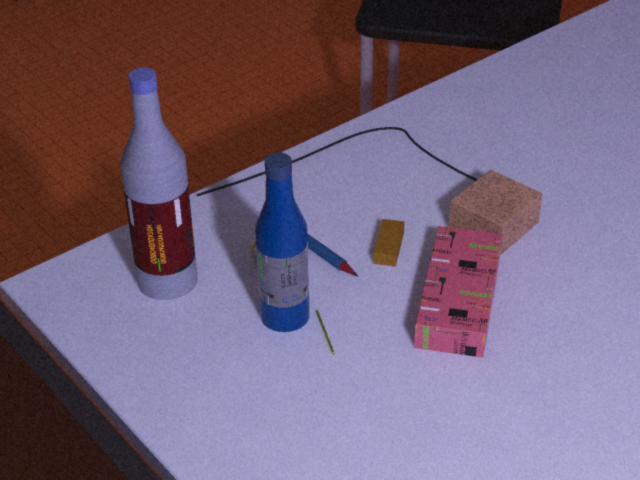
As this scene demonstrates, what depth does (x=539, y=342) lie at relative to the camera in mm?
1446

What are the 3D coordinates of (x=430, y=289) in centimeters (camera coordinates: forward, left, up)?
(146.3, -13.2, -5.9)

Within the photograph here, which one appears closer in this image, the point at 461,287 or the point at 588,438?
the point at 588,438

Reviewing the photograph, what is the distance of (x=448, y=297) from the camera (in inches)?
57.14

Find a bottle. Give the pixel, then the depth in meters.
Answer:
(282, 251), 1.387 meters

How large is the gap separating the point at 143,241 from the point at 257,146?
1.68 metres

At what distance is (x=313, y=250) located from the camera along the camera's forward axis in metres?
1.57

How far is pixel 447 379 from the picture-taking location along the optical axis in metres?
1.40

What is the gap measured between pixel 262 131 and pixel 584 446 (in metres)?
1.97

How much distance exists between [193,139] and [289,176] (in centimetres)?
183.5

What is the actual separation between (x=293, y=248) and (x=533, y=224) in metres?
0.38

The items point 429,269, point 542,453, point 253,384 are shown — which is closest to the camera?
point 542,453

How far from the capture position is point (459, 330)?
140.8 centimetres

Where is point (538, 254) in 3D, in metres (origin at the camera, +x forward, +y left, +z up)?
(1.571, -0.281, -0.019)

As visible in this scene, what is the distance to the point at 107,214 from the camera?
9.544 ft

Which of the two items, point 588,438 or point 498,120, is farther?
point 498,120

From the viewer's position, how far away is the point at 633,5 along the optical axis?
207.8cm

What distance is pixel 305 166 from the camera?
1.73m
